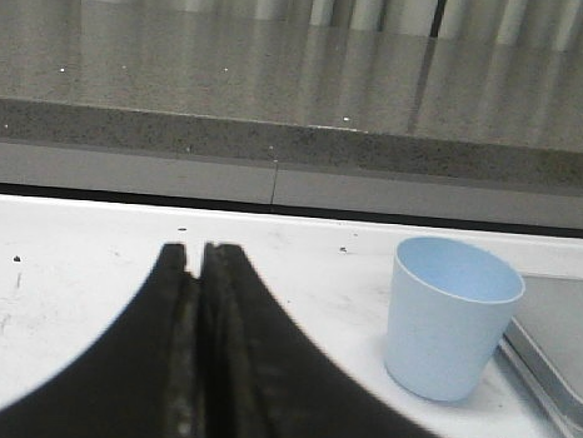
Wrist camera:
At full length, the cup near [452, 315] measures close to 4 in.
